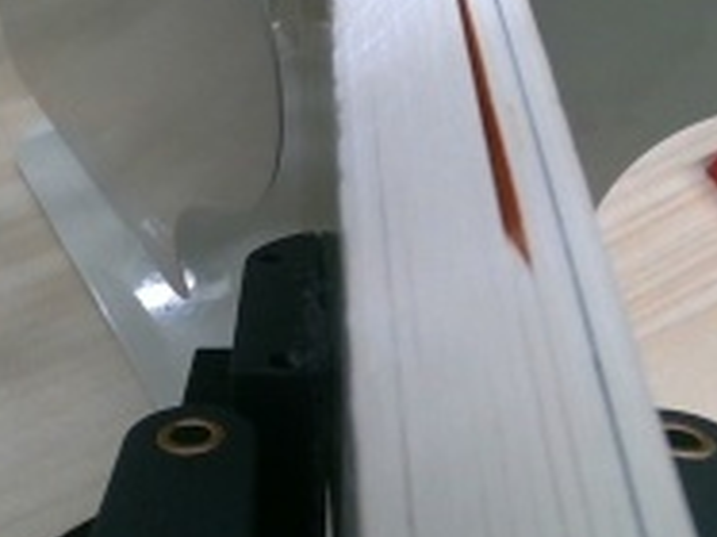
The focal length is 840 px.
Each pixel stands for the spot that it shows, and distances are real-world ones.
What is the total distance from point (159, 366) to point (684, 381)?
0.128m

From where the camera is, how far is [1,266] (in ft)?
0.642

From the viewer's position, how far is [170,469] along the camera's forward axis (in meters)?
0.070

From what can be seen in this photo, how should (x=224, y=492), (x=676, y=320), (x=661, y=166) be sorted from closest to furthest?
1. (x=224, y=492)
2. (x=676, y=320)
3. (x=661, y=166)

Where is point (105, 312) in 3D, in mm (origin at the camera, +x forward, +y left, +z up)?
(194, 60, -10)

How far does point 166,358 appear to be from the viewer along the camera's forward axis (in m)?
0.191

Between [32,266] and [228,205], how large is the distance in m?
0.117

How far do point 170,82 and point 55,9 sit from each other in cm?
4.3

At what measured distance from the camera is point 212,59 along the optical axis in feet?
0.309

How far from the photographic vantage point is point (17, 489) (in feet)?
0.570

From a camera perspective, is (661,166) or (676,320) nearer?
(676,320)

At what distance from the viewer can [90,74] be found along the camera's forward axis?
142mm

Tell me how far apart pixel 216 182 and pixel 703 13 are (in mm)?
76

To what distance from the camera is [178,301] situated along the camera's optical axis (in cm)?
19.7

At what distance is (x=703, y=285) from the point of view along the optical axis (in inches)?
8.85

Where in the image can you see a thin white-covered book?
[458, 289]

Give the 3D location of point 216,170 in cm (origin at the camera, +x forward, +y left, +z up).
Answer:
(10.0, 1.7, 1.2)

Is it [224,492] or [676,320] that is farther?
[676,320]
